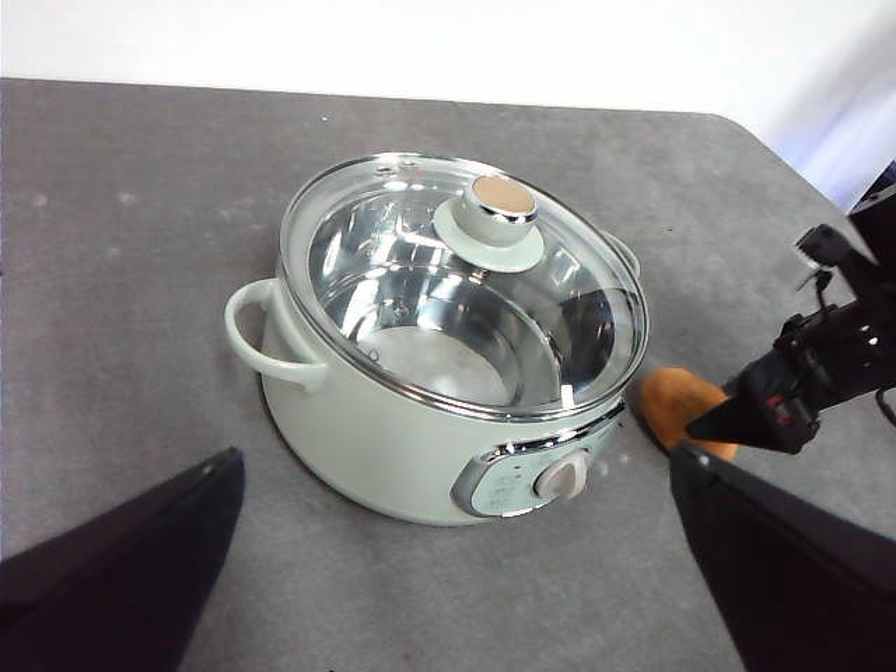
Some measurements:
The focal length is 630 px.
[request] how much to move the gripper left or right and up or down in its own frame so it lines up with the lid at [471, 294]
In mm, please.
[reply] right by 10 mm, then down by 74 mm
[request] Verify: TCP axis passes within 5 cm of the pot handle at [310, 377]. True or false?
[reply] false
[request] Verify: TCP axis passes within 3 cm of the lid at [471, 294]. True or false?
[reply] false
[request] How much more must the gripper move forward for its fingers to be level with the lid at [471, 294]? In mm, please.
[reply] roughly 374 mm
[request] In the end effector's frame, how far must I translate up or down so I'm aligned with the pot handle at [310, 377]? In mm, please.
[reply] down by 67 mm
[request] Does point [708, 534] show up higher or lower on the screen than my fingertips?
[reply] lower
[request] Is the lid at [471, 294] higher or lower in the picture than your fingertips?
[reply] higher
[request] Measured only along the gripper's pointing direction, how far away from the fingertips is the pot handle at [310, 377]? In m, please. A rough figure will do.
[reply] roughly 0.20 m
